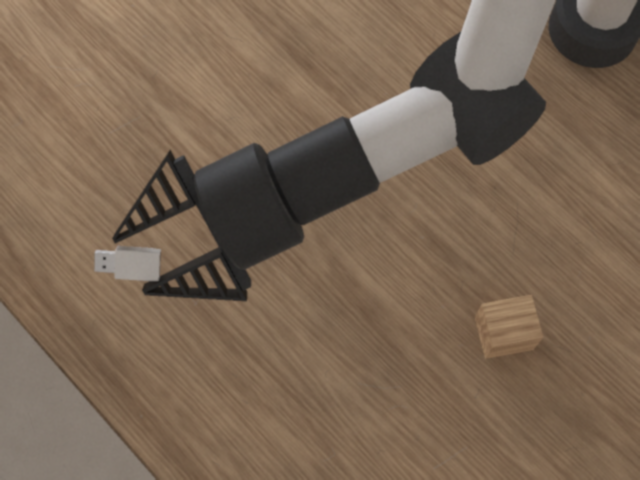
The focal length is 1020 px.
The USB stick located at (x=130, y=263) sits 59 cm from the camera.
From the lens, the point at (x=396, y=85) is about 77 cm away.
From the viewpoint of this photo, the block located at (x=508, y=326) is 67 cm away.
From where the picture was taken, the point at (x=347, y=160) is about 56 cm away.
